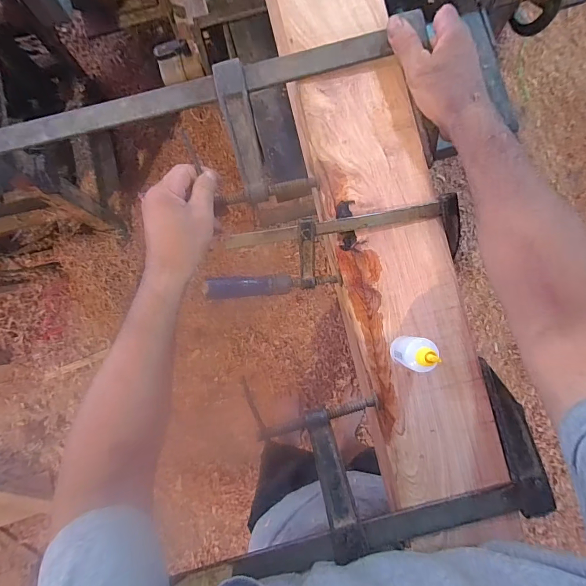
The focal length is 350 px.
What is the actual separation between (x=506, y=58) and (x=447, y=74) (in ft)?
5.12

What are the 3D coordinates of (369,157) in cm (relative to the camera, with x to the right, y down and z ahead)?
(8.7, -15.3, 40.0)

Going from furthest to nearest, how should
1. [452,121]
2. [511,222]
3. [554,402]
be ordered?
[452,121] → [511,222] → [554,402]

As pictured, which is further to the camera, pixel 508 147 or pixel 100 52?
pixel 100 52

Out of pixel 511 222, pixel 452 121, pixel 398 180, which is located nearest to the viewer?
pixel 511 222

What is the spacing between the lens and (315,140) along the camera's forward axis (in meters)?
0.40

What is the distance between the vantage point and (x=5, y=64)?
1123 mm

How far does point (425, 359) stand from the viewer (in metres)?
0.30

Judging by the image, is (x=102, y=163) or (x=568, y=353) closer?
(x=568, y=353)

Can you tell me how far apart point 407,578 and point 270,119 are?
27.76 inches

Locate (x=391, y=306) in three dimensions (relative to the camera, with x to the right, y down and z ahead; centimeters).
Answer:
(10.8, 1.5, 38.4)

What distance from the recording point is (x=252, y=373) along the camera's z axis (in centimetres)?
138.5

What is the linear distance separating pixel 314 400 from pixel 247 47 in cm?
113.6

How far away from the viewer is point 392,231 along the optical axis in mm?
390

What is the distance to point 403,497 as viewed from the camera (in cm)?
36.4

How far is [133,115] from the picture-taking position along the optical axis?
0.42 metres

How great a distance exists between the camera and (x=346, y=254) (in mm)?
390

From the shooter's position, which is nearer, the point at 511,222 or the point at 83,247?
the point at 511,222

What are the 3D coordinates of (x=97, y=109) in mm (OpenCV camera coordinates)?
(-228, -214, 414)

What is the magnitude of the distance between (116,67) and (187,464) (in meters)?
1.61

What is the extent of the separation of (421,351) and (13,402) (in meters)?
1.63

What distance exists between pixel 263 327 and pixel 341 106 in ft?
3.52

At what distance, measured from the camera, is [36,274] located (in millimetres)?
1387
